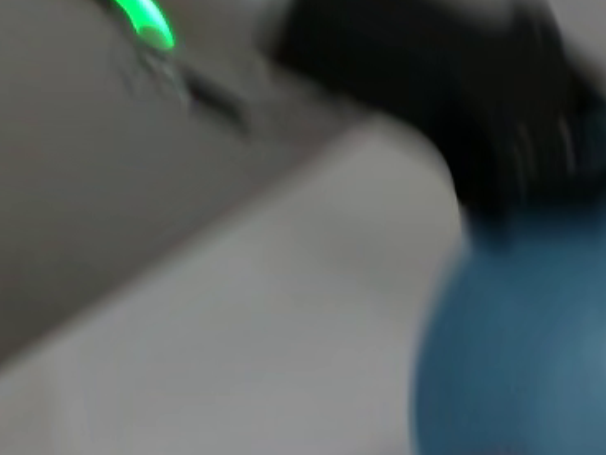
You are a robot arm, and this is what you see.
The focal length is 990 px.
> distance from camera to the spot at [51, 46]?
112.2 cm
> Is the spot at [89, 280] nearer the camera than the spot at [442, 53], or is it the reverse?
the spot at [442, 53]
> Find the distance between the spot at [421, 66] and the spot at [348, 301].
28.1 cm
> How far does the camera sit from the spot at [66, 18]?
110.0 cm
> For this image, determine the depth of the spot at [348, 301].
60.5 cm
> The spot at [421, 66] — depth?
34.4 cm
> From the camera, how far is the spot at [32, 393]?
66.8 cm
